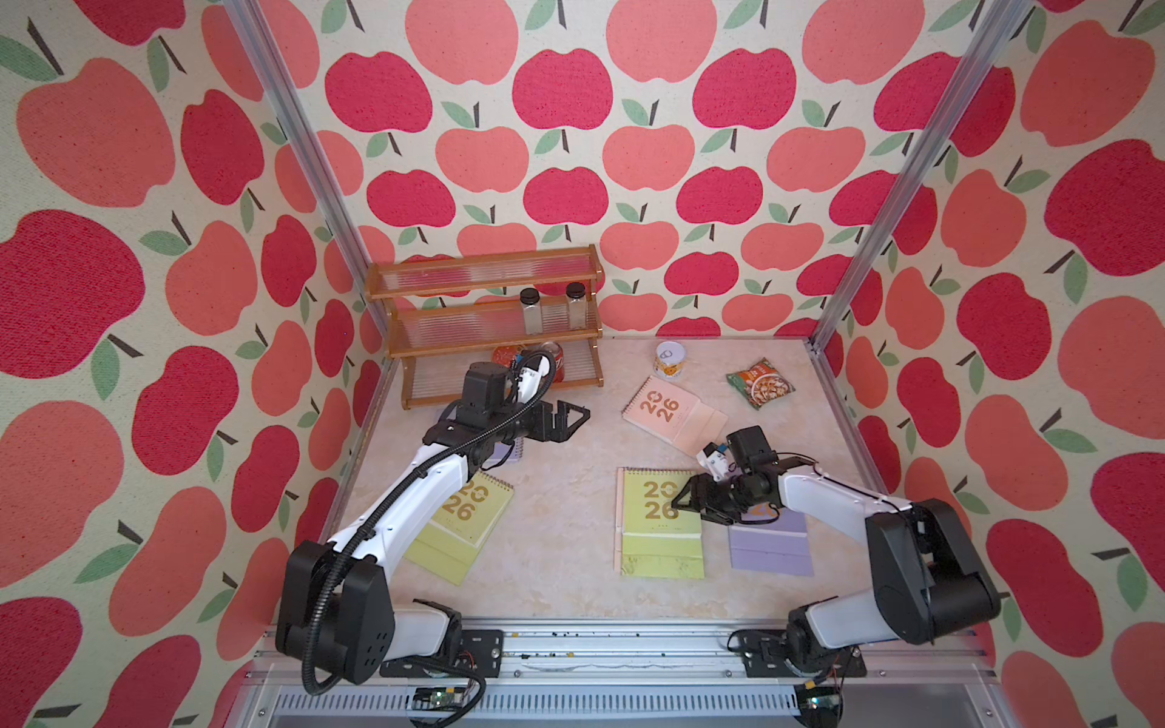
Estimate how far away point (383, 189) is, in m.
0.941
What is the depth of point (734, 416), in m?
1.084
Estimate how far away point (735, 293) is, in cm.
116.2
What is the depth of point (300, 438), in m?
0.858
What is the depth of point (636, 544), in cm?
83.2
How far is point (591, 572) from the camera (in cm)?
84.4
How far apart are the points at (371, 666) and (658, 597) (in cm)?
52.4
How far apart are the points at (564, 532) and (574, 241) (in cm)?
65.0
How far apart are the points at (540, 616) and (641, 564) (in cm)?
20.5
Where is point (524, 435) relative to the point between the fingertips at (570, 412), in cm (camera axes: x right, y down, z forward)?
-7.1, 3.1, -8.9
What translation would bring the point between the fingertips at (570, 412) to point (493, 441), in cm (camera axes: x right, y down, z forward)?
-10.6, 2.9, -17.0
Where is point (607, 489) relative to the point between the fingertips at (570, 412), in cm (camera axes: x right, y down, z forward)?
7.7, 17.4, 14.0
